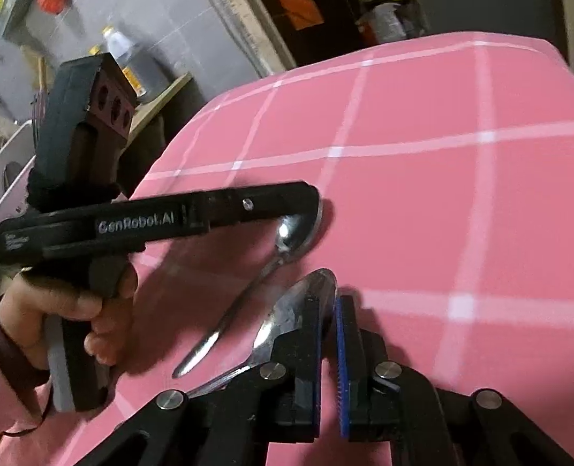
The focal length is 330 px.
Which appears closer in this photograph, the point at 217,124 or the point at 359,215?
the point at 359,215

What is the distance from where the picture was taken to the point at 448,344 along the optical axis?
100 millimetres

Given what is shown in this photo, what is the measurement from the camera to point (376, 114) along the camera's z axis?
218 mm

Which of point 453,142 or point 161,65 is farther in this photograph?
point 161,65

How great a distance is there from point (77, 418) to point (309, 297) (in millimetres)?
214

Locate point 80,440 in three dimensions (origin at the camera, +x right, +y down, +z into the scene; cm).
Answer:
(-15.4, 14.9, 16.7)

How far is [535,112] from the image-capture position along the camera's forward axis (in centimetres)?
14.0

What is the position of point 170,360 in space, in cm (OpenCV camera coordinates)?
(-7.3, 7.8, 18.2)

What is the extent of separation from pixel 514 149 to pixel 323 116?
0.505 ft

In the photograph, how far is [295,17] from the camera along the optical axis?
4.148ft

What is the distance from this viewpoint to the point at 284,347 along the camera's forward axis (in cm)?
9.5

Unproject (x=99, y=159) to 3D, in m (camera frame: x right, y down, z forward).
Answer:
(-0.107, -0.040, 0.161)

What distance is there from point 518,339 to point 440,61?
8.37 inches

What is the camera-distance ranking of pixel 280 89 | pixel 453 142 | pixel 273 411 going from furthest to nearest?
pixel 280 89 > pixel 453 142 > pixel 273 411

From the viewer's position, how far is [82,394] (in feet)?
0.524

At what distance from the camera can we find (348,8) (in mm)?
1222

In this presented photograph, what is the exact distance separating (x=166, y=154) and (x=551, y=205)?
1.376ft

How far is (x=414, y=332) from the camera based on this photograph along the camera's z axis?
11.1 cm

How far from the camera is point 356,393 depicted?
2.91 inches

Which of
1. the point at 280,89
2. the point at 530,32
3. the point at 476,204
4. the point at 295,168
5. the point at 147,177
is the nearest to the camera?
the point at 476,204

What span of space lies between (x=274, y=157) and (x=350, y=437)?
0.735 ft

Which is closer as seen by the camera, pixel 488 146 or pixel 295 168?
pixel 488 146

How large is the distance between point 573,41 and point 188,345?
33.15 inches
